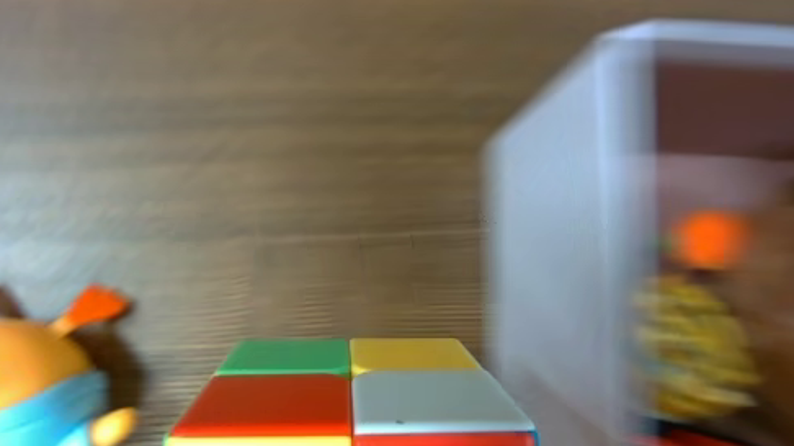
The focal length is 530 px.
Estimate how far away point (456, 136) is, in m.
0.218
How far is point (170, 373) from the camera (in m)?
0.203
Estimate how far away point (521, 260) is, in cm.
18.3
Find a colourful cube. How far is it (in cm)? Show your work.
Location: (378, 353)
Edge pixels: (351, 357), (466, 350)
Size in the image = sqrt((466 - 351)^2 + (357 - 350)^2) = 115 px
True size ≈ 2.3 cm
Distance from the camera = focal length * true size / size in the image = 530 * 2.3 / 115 = 10.6 cm
